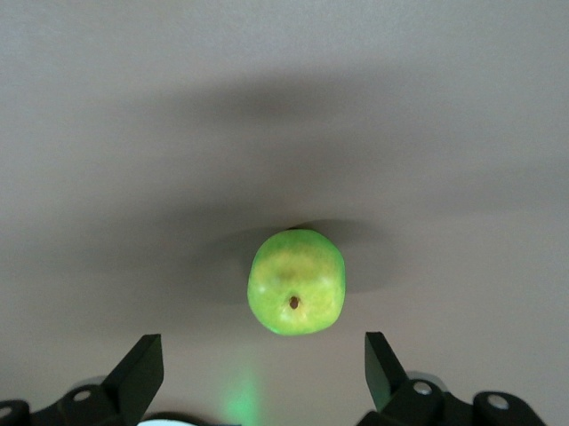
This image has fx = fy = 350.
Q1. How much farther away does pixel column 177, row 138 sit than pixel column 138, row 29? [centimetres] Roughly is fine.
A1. Approx. 4 centimeters.

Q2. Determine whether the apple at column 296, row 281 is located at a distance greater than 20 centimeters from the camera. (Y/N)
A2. Y.

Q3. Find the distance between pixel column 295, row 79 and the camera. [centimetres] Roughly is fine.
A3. Approx. 24 centimeters.

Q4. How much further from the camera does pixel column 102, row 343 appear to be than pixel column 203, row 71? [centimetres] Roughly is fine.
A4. Approx. 16 centimeters.

